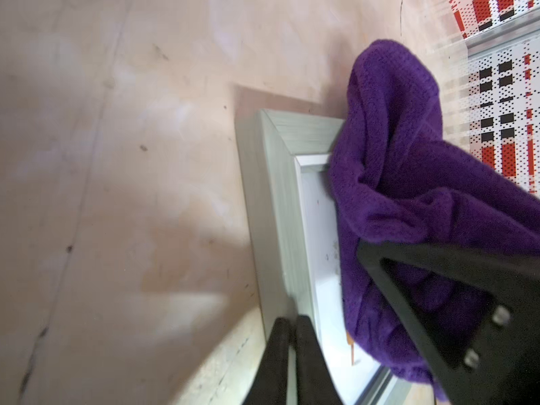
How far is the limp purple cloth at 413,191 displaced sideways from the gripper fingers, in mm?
right by 67

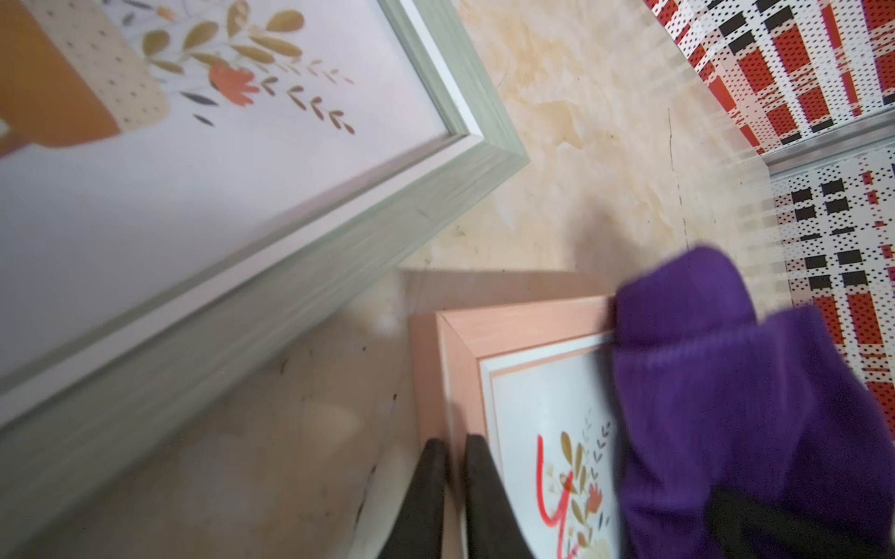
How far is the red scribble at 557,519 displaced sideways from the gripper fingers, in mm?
right by 43

